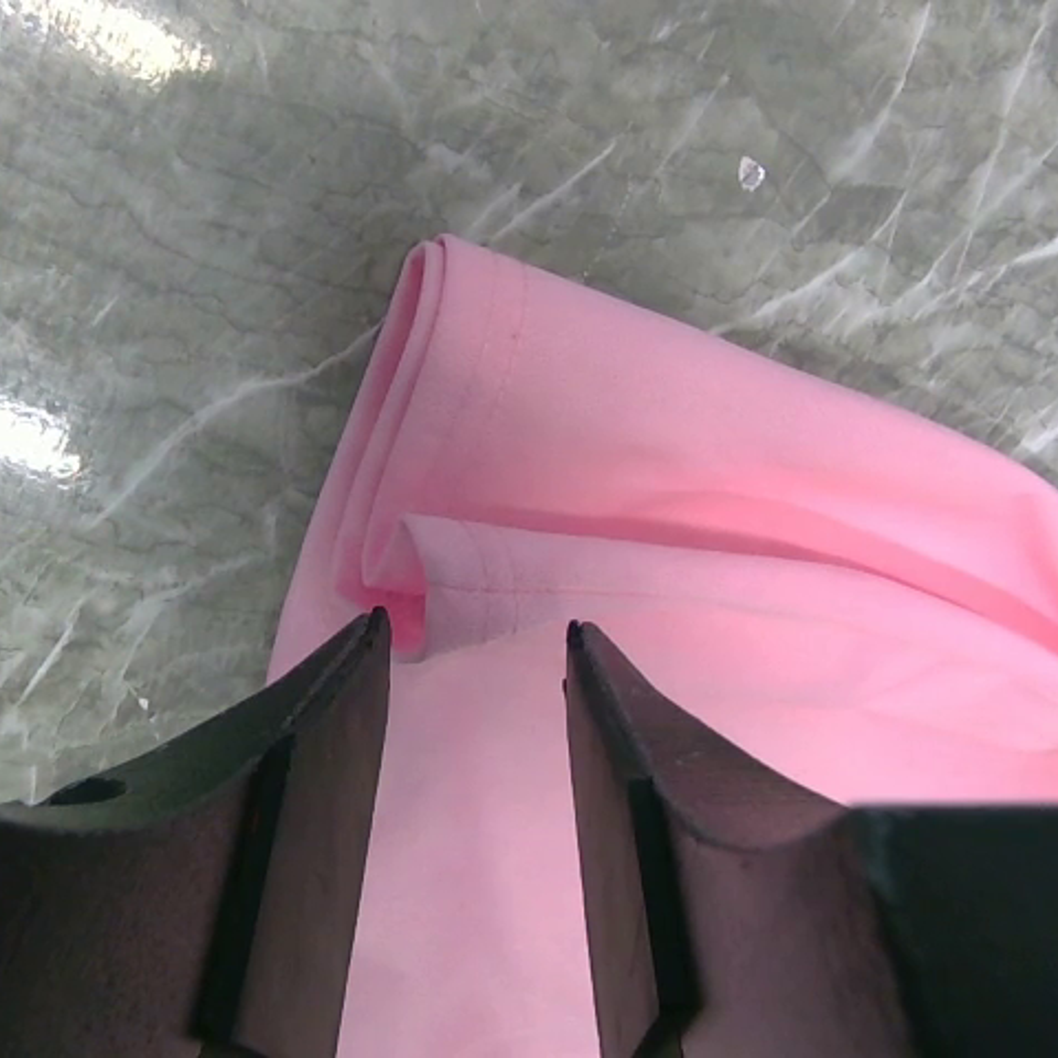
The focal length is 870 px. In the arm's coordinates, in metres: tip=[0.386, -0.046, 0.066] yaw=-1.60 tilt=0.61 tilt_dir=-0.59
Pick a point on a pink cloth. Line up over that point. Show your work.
Pink cloth: pixel (838, 578)
Where the gripper would land: (431, 570)
Offset right in the image ≈ 0.111 m
Offset up in the image ≈ -0.021 m
Image right, in the arm's axes = (cos(yaw), sin(yaw)) = (cos(-1.60), sin(-1.60)) = (-0.029, -1.000)
Image up, in the arm's axes = (-sin(yaw), cos(yaw)) = (1.000, -0.029)
Move = offset right × image right + offset up × image up = 0.111 × (-0.029, -1.000) + (-0.021) × (1.000, -0.029) = (-0.024, -0.110) m
New position = tip + move = (0.386, -0.046) + (-0.024, -0.110) = (0.362, -0.156) m
Length of the move = √((-0.024)² + (-0.110)²) = 0.113 m
Lined up already (within 0.02 m)? 0.113 ≥ 0.02, so no
